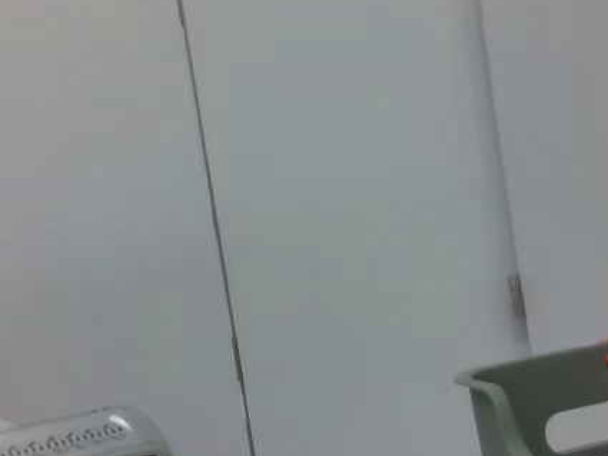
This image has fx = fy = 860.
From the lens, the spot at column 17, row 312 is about 33.4 inches away.
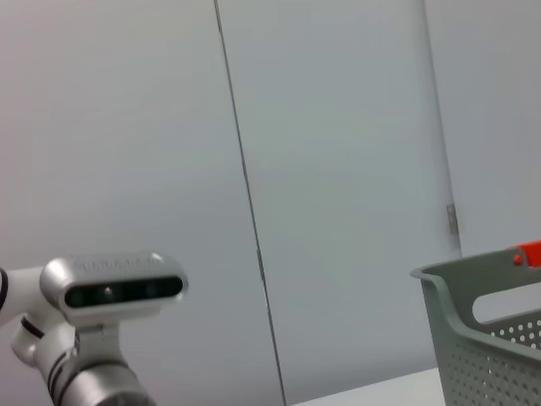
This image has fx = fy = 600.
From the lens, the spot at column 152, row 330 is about 34.7 inches away.
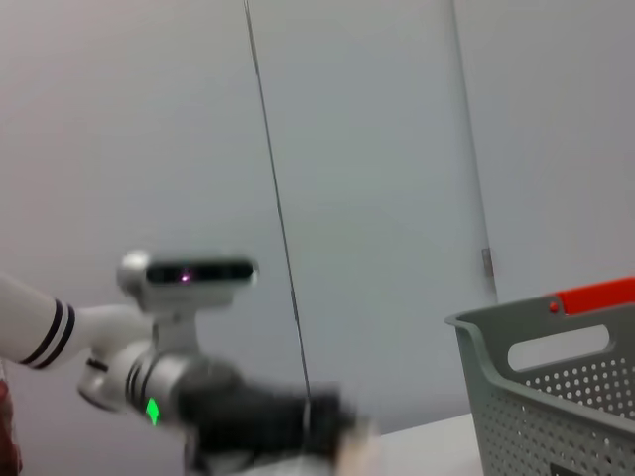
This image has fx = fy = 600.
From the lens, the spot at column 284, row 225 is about 34.8 inches away.
